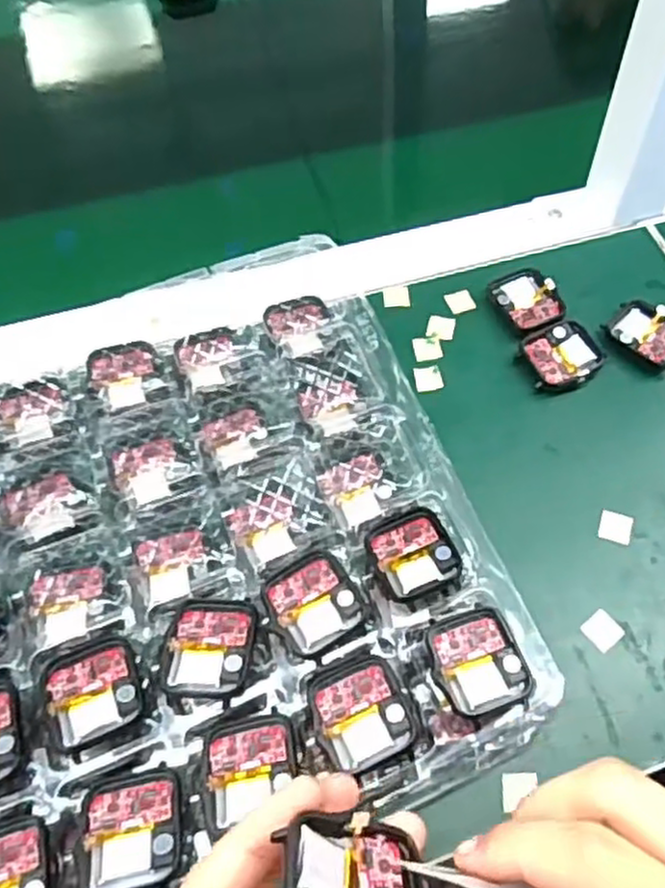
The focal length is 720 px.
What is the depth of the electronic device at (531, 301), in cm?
44.6
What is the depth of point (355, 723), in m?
0.297
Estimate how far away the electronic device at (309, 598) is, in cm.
32.3
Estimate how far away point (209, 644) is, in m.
0.309
